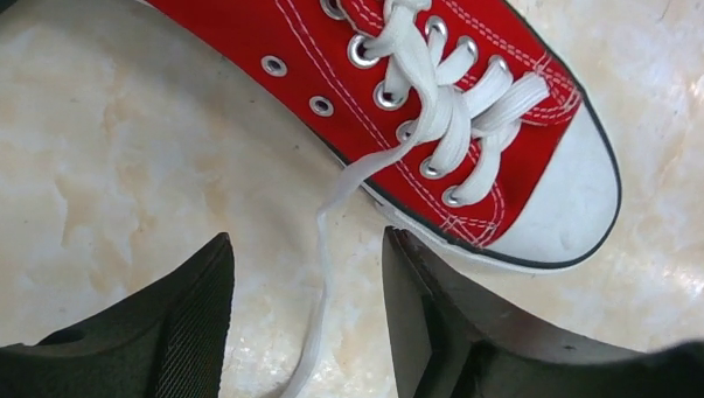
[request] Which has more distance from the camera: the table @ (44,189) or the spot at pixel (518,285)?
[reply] the spot at pixel (518,285)
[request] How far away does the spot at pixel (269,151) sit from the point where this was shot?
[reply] 8.0 inches, roughly.
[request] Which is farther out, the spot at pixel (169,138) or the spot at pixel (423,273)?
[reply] The spot at pixel (169,138) is more distant.
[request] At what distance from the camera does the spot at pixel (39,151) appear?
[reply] About 7.4 inches.
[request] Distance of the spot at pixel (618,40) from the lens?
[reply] Its depth is about 8.8 inches.
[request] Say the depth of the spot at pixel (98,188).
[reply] 7.7 inches, roughly.
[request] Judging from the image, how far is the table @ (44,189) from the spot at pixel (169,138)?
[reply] They're about 2.1 inches apart.
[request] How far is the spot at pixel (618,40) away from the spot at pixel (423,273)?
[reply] Around 6.9 inches.
